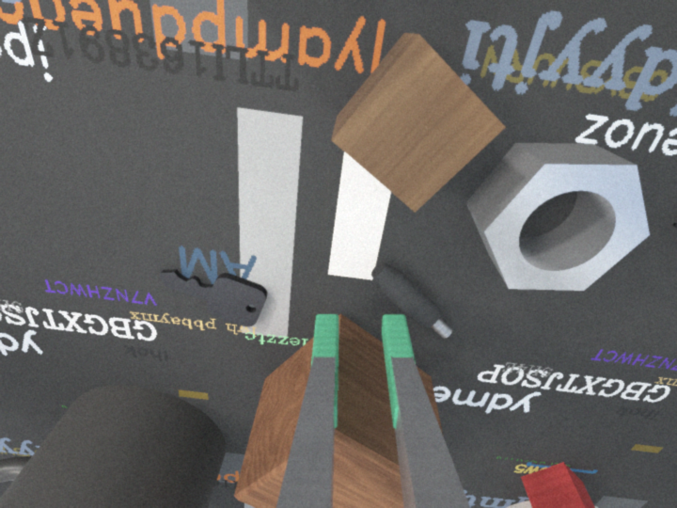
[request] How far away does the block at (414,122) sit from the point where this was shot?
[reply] About 0.082 m
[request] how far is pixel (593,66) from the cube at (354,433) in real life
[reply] About 0.120 m
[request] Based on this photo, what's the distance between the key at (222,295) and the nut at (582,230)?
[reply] About 0.124 m
